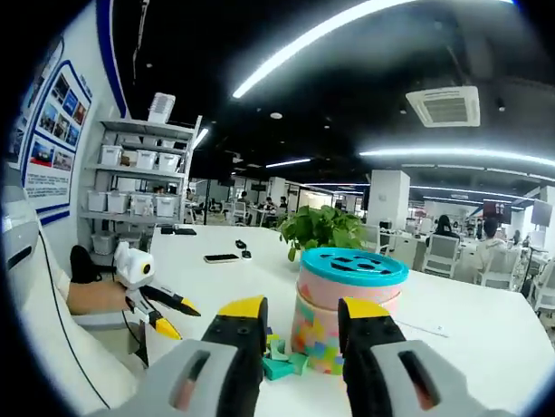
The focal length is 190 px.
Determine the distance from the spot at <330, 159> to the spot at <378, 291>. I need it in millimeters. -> 5188 millimeters
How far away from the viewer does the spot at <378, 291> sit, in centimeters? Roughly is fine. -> 22 centimeters
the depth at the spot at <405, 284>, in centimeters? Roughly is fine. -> 66 centimeters
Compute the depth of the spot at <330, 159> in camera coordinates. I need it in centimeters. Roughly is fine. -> 501 centimeters
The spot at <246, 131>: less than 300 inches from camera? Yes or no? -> Yes
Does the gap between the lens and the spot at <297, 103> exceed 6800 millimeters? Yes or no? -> No
